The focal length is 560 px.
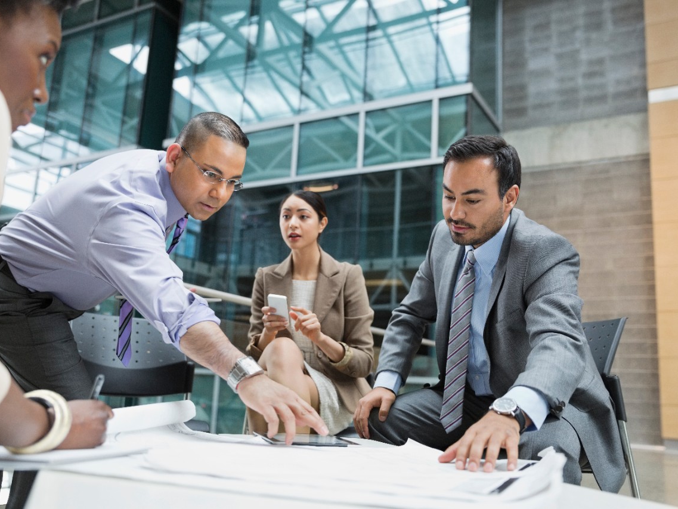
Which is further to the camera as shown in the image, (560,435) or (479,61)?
(479,61)

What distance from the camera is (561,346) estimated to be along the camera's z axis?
4.21 feet

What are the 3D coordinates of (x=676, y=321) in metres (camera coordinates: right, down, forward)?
(3.45, 0.68, 5.68)

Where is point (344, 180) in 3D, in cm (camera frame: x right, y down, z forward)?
(7, -88, 669)

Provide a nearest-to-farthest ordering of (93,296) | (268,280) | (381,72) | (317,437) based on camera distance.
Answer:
(317,437) < (93,296) < (268,280) < (381,72)

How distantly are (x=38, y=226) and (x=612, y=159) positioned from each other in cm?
631

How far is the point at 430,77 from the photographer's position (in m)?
6.43

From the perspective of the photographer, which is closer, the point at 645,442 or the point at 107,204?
the point at 107,204

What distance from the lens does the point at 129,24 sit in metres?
8.47

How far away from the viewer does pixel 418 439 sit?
1744 mm

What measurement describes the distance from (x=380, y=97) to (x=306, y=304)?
463 cm

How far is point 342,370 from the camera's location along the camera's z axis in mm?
2375

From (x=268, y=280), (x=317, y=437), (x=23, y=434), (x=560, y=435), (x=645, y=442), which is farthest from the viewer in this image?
(x=645, y=442)

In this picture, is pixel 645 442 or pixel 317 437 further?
pixel 645 442

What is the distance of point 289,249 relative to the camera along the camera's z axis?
22.0 feet

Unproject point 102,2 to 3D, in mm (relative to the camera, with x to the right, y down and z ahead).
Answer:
(-3587, -3826, 8627)

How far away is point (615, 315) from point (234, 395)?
14.9 feet

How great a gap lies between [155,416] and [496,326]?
1.00m

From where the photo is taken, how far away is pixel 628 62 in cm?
646

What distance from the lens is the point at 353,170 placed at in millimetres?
6615

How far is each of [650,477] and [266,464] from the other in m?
3.83

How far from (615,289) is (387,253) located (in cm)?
253

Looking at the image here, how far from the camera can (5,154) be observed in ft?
1.90
